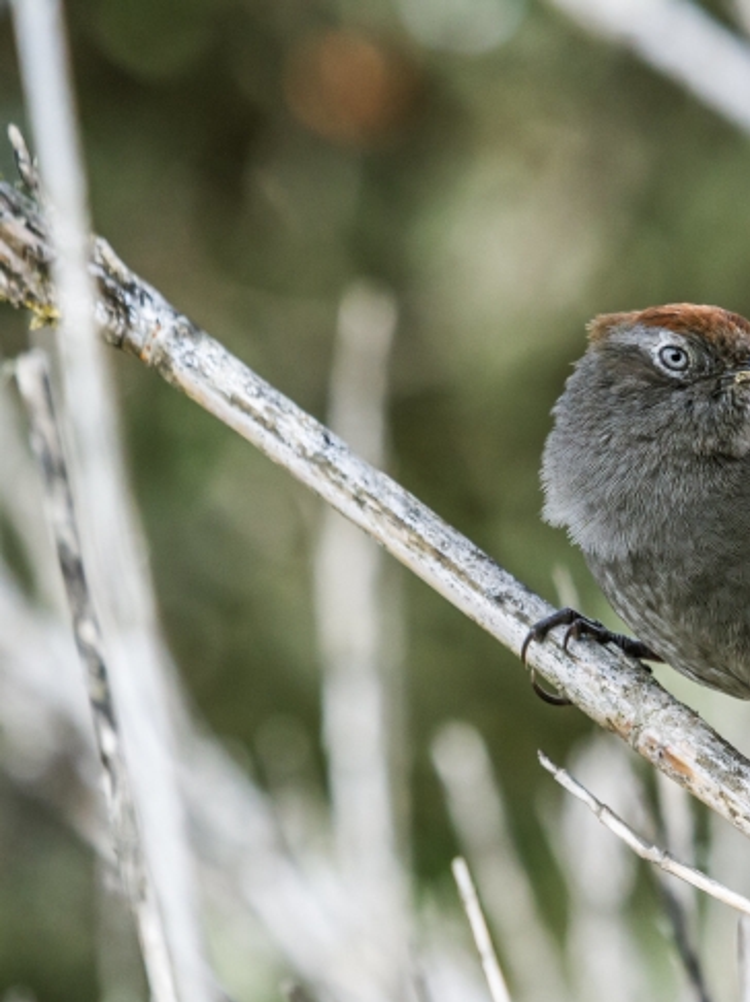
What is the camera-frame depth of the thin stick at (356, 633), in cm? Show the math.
Opposite edges: (351, 283), (363, 896)
True size across the line of sight ≈ 9.1 cm
Size in the image = √((363 - 351)² + (896 - 283)²) = 613 px
Focal length ≈ 32730 px
Depth = focal length · true size / size in the image = 32730 · 9.1 / 613 = 485.9 cm
